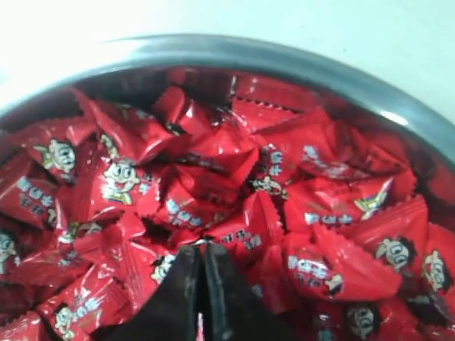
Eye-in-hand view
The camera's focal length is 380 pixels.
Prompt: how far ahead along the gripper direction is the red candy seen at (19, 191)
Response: 2.6 cm.

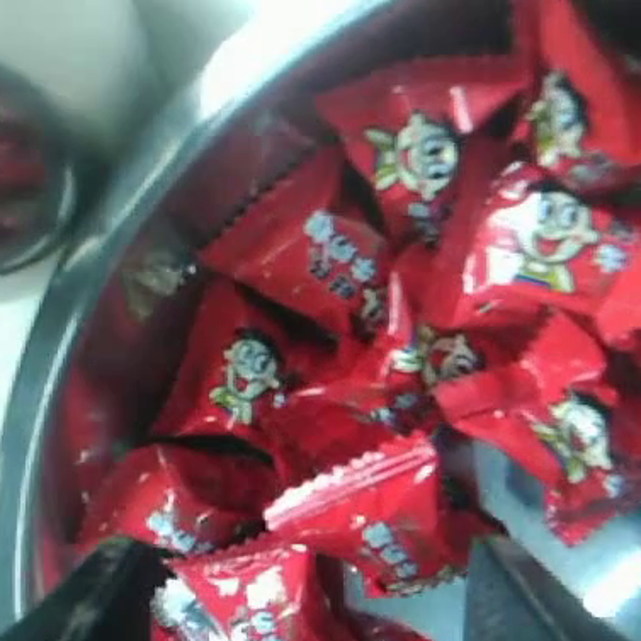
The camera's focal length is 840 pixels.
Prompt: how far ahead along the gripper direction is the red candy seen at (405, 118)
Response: 2.2 cm.

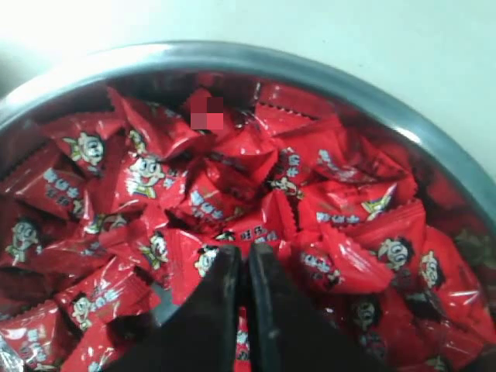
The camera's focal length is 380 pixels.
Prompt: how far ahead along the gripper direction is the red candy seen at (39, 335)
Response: 2.1 cm.

